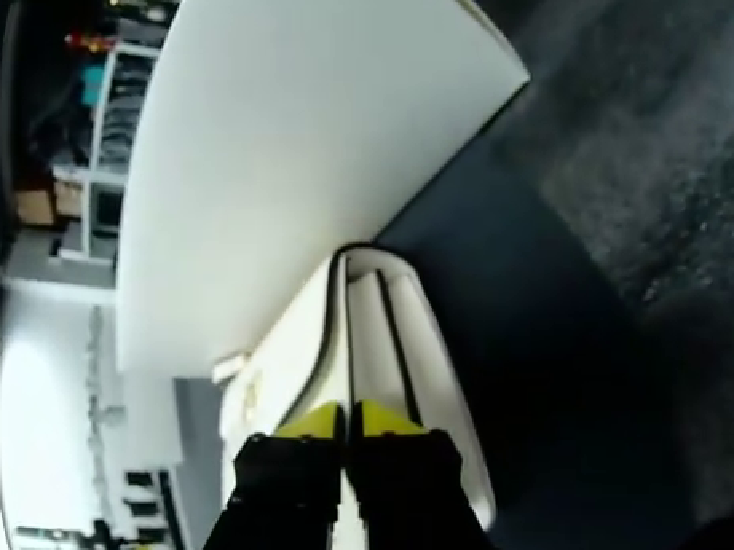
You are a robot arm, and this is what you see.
Operator: Depth difference? the bag at (434,370) vs. the surface at (236,61). In cm, please. Answer in a sentence.
Robot: With the surface at (236,61) set to zero depth, the bag at (434,370) sits at 3.1 cm.
Operator: At what distance from the camera does the surface at (549,273) appear? In cm, please. Answer in a sentence.
Robot: The distance from the camera to the surface at (549,273) is 12.3 cm.
Operator: Estimate the camera's range to the surface at (560,171). In cm, please. Answer in a sentence.
Robot: The surface at (560,171) sits 12.1 cm from the camera.
Operator: From where this photo was taken, how far away is the surface at (372,56)? In cm, please. Answer in a sentence.
Robot: Relative to the camera, the surface at (372,56) sits at a depth of 11.5 cm.
Operator: Camera-to-surface at (155,517) range? In cm, please. Answer in a sentence.
Robot: The range from the camera to the surface at (155,517) is 153.0 cm.
Operator: What is the true 3D distance from the bag at (434,370) to the surface at (372,56)? In cm, please. Answer in a sentence.
Robot: Measured point to point, the bag at (434,370) and the surface at (372,56) are 12.9 cm apart.
